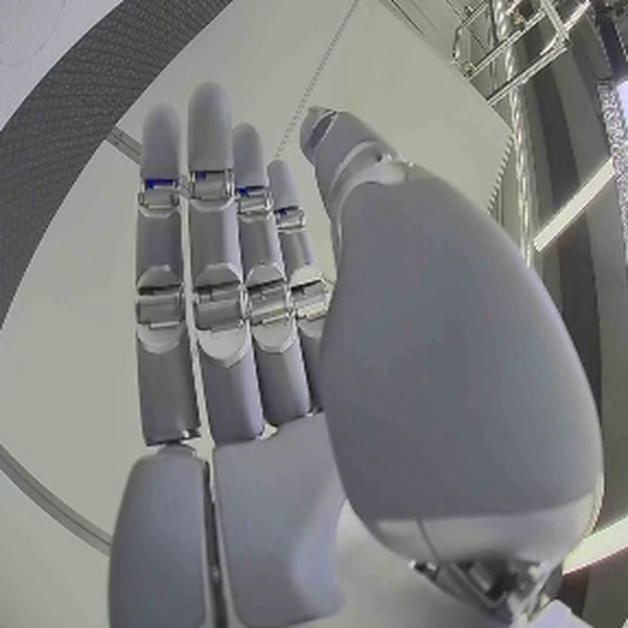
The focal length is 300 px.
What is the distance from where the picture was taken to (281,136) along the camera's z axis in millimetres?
1171

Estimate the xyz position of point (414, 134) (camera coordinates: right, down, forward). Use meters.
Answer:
(0.466, -0.669, 1.214)

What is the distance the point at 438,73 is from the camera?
1.118 meters

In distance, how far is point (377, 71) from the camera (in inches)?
43.23

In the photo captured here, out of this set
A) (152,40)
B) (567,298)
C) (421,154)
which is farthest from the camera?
(567,298)

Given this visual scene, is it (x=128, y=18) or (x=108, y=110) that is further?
(x=108, y=110)

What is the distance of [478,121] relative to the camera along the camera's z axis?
121.4 centimetres

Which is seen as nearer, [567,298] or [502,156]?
[502,156]

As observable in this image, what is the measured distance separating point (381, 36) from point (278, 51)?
474 millimetres

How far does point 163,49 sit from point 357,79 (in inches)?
41.30

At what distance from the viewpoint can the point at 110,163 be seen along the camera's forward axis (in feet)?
2.871

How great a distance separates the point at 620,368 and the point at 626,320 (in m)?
0.272

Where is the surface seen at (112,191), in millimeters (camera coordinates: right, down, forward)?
(-725, -301, 888)

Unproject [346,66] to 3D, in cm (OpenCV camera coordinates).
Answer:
(12.0, -85.3, 108.3)

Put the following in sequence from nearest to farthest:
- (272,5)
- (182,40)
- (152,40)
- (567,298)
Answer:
1. (152,40)
2. (182,40)
3. (272,5)
4. (567,298)

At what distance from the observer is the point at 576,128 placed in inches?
64.45

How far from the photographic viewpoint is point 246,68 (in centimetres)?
103.5

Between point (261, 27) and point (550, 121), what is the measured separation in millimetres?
2631

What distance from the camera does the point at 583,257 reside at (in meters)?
1.659

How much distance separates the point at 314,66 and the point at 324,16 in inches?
7.61

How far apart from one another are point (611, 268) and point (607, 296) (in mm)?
175

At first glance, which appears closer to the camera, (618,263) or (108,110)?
(108,110)

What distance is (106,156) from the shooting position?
85.7 cm
